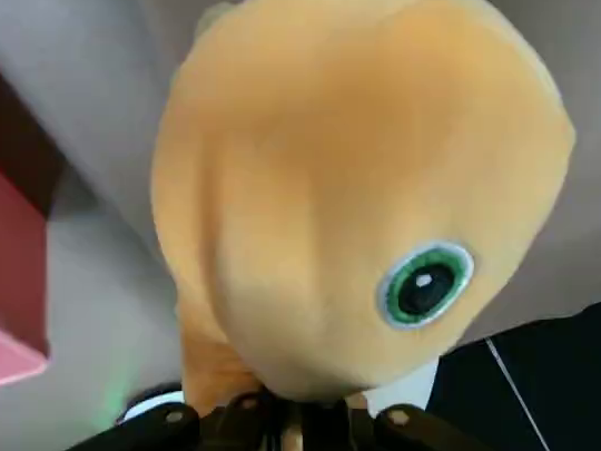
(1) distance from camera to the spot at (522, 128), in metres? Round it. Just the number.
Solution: 0.09
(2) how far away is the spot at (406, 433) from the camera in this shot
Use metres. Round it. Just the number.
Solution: 0.09
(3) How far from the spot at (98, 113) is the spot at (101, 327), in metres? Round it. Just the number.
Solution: 0.25
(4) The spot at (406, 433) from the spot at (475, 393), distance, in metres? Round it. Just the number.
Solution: 0.80
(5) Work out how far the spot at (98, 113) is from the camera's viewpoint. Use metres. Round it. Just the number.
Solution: 0.24
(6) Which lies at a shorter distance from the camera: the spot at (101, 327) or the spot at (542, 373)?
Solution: spot at (101, 327)
